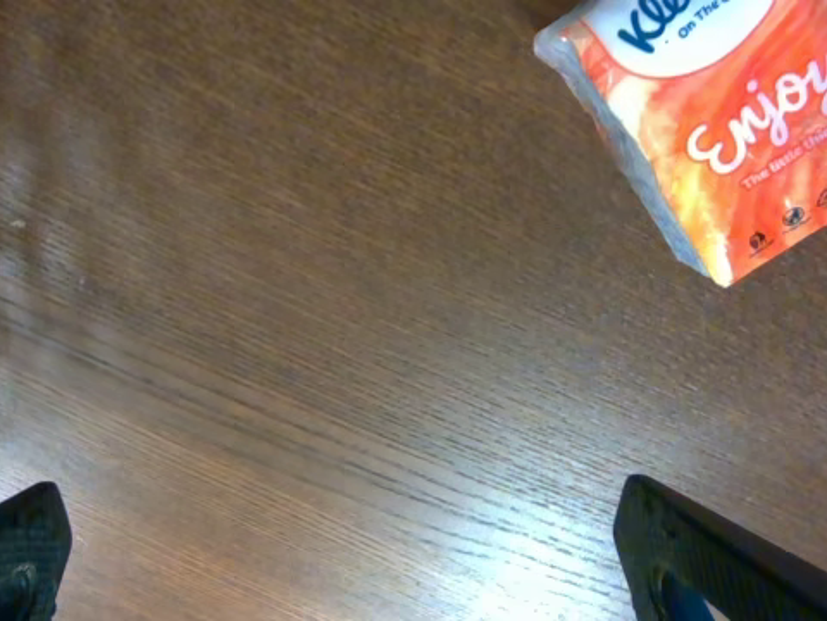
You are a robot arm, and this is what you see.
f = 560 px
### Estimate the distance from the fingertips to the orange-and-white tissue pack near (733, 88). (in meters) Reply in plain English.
Straight-line range from the fingertips to the orange-and-white tissue pack near (733, 88): 0.116 meters.

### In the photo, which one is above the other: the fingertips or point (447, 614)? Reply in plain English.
In the photo, the fingertips are above point (447, 614).

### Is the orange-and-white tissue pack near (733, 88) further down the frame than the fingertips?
No.

